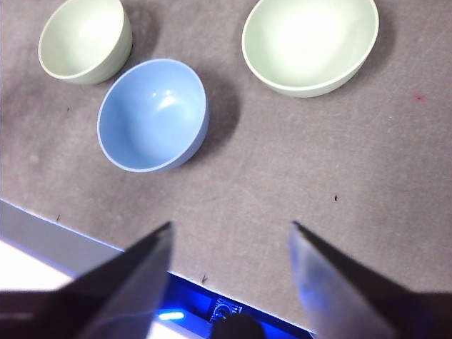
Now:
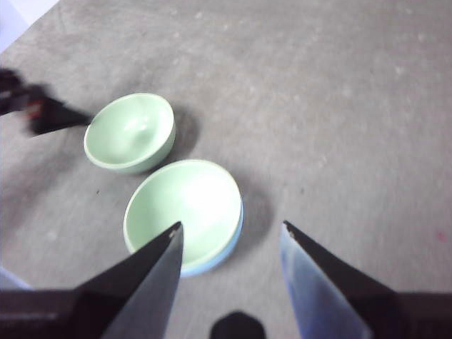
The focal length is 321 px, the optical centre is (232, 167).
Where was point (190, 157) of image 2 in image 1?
[153, 56]
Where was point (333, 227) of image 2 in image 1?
[305, 106]
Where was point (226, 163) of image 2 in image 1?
[191, 57]
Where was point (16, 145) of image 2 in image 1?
out of view
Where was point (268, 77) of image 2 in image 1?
out of view
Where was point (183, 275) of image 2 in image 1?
[160, 177]
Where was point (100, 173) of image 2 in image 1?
[67, 90]
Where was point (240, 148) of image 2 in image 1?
[204, 38]
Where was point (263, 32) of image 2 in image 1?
out of view
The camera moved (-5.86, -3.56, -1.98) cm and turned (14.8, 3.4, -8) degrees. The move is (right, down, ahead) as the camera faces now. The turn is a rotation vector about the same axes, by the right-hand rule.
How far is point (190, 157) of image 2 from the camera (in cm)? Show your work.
Match in image 1: (153, 56)
Lens distortion: small
With the camera's turn undone = (153, 56) rotated by (-14.8, -3.4, 8) degrees = (148, 131)
Parallax in x = 148 − 190 = -42 px
Pixels from centre = 148 − 232 = -84 px
Depth = (focal length × move right − pixels from centre × move ahead) ÷ parallax = (321 × (-5.86) − (-84) × (-1.98)) ÷ (-42) = (-1881.06 − 166.32) ÷ (-42) = -2047.38 ÷ (-42) = 48.7 cm
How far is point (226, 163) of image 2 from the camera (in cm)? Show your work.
Match in image 1: (191, 57)
Lens distortion: small
With the camera's turn undone = (191, 57) rotated by (-14.8, -3.4, 8) degrees = (184, 138)
Parallax in x = 184 − 226 = -42 px
Pixels from centre = 184 − 232 = -48 px
Depth = (focal length × move right − pixels from centre × move ahead) ÷ parallax = (321 × (-5.86) − (-48) × (-1.98)) ÷ (-42) = (-1881.06 − 95.04) ÷ (-42) = -1976.1 ÷ (-42) = 47.0 cm
